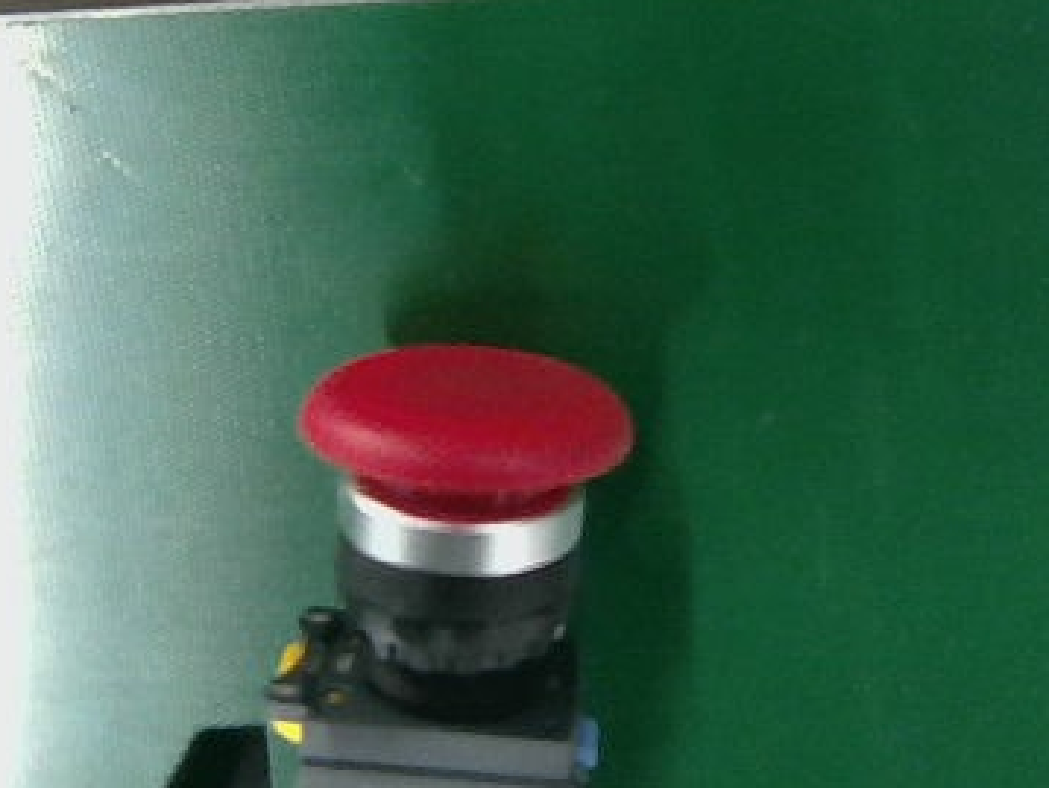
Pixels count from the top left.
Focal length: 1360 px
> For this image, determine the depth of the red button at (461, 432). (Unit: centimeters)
Close to 15.4 cm.
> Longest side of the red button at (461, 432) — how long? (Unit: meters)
Around 0.039 m long.
